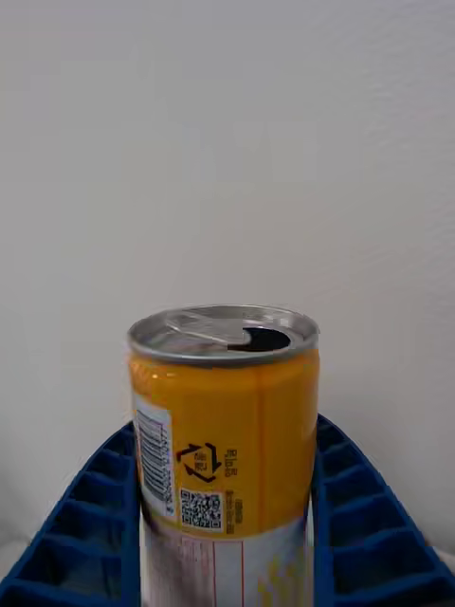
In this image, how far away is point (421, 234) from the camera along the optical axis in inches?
6.17

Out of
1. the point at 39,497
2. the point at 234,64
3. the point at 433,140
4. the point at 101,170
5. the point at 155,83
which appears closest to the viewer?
the point at 433,140

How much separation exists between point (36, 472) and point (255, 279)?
42.8 cm

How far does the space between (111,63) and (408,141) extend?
155 millimetres

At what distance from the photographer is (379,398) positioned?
192 mm

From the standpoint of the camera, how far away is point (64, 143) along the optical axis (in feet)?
0.75

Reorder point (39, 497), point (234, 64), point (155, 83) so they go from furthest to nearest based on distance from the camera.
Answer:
point (39, 497)
point (155, 83)
point (234, 64)

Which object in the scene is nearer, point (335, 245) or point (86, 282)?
point (335, 245)

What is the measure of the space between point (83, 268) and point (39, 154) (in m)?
0.08

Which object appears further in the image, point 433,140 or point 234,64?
point 234,64

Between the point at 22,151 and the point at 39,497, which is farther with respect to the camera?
the point at 39,497

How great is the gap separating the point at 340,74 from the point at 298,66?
0.02 meters

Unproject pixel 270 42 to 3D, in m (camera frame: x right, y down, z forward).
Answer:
(0.019, -0.112, 0.157)

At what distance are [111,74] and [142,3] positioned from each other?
1.45 inches

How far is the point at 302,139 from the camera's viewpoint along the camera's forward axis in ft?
0.54

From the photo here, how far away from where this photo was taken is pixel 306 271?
187mm

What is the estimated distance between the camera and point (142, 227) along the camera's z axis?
226 millimetres

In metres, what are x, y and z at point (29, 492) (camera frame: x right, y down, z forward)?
(-0.265, 0.254, 0.496)

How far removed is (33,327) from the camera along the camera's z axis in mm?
330

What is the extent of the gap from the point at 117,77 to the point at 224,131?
0.07 metres

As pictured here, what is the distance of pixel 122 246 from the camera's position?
23.9 centimetres

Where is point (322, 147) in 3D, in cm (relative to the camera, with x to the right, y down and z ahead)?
(4.3, -6.9, 16.3)

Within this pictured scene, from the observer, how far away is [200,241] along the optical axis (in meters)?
0.21
